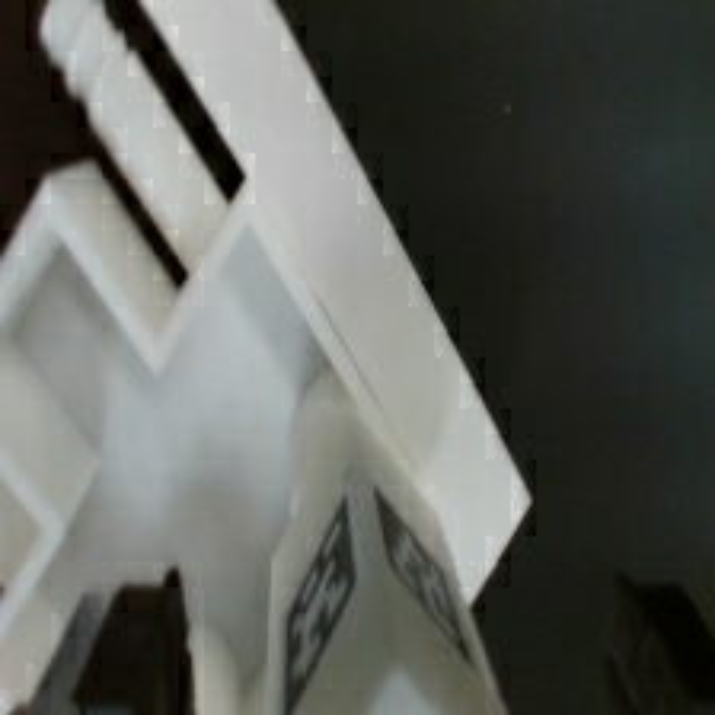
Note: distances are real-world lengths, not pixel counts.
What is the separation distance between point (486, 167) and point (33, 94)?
0.425ft

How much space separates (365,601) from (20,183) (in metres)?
0.120

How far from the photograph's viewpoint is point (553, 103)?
0.159 metres

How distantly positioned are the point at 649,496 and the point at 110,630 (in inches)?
7.24

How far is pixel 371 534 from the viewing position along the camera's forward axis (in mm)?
92

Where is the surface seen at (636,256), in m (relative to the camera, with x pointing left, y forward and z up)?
(-0.093, 0.172, 0.018)

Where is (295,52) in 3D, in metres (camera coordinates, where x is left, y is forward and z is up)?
(0.016, 0.117, 0.039)

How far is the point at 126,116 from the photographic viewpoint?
12.5 centimetres

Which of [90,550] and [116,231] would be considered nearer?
[116,231]

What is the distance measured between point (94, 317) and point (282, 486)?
0.204 ft

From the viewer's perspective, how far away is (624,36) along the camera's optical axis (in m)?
0.159

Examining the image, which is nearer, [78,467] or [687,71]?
[78,467]

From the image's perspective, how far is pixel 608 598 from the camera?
193 mm

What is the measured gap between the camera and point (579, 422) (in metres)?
0.178

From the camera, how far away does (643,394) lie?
181 mm

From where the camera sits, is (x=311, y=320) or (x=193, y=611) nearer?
(x=311, y=320)

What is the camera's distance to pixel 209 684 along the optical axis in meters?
0.155

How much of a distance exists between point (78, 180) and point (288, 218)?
0.055 m

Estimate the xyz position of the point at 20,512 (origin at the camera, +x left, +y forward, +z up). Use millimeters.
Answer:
(96, 142, -25)

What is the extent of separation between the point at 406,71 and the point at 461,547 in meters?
0.080

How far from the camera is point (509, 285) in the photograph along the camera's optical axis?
0.545ft
